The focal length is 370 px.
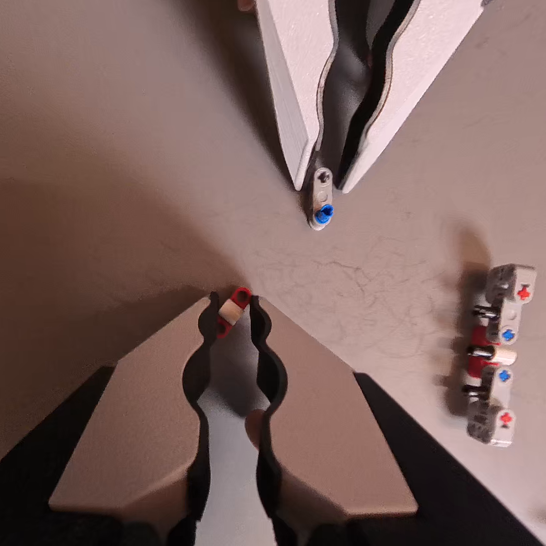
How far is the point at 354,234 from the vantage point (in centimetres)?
16.7

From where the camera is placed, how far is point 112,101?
0.16 m

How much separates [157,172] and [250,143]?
4.1 centimetres

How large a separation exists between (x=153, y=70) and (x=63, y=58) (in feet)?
0.12

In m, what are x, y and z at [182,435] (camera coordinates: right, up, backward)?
(-0.019, -0.034, -0.070)

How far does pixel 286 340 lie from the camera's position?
10.6 centimetres

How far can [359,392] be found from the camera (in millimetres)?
87

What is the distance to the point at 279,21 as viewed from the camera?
0.12 metres

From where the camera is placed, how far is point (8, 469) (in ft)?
0.19

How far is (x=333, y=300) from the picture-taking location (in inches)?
6.34

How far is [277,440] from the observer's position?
0.07m

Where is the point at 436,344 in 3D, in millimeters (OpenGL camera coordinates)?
(70, -34, -164)

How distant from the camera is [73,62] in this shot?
0.16 meters

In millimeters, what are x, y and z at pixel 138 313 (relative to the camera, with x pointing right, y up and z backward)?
(-58, -18, -149)
